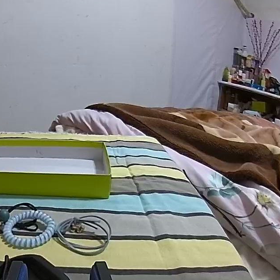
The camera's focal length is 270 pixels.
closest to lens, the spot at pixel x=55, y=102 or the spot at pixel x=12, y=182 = The spot at pixel x=12, y=182.
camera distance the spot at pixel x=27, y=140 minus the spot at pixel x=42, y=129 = -43.7 inches.
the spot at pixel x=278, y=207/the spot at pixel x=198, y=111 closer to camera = The spot at pixel x=278, y=207.
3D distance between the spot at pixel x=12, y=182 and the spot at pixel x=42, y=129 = 52.0 inches.
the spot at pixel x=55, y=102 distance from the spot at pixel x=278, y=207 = 54.5 inches.
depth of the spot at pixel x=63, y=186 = 13.1 inches.
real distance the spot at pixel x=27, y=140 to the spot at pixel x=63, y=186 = 6.8 inches.
